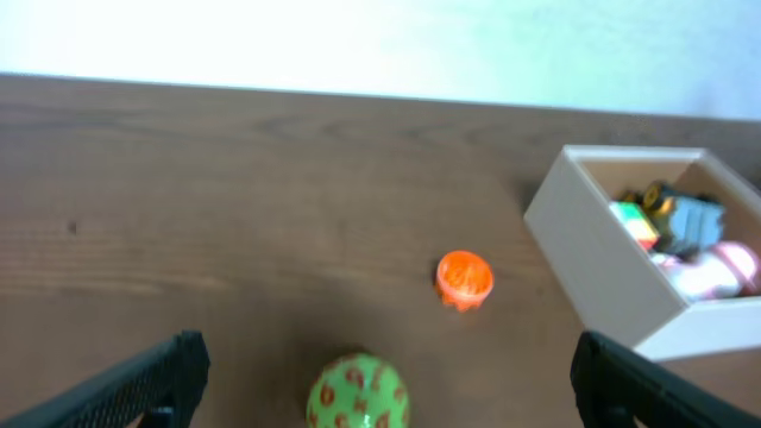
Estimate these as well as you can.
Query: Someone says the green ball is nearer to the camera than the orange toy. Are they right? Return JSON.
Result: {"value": "yes"}
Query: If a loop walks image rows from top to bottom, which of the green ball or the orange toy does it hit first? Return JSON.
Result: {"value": "the orange toy"}
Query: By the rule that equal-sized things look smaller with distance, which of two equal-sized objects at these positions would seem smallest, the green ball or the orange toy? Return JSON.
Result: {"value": "the orange toy"}
